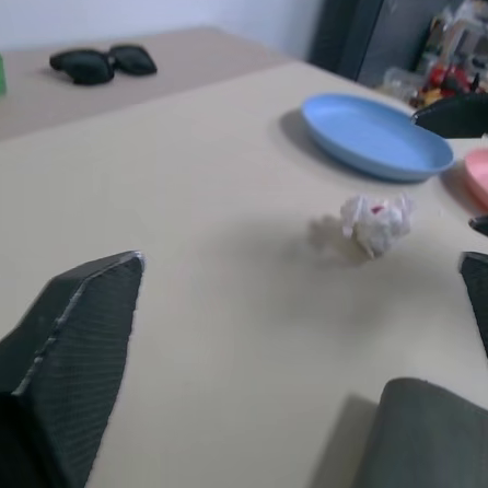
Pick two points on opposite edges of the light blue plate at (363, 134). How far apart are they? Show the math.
True span ≈ 18.6 cm
Opposite edges: (302, 111), (450, 167)
Apparent span = sqrt((450 - 302)^2 + (167 - 111)^2) = 158 px
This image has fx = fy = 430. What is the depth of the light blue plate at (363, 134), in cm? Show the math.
Distance from the camera = focal length * true span / apparent span = 430 * 18.6 / 158 = 50.6 cm
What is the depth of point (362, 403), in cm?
23.7
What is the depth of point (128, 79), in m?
0.547
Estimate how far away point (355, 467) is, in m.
0.207
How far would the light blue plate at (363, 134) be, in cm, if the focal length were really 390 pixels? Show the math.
Distance from the camera = focal length * true span / apparent span = 390 * 18.6 / 158 = 45.9 cm
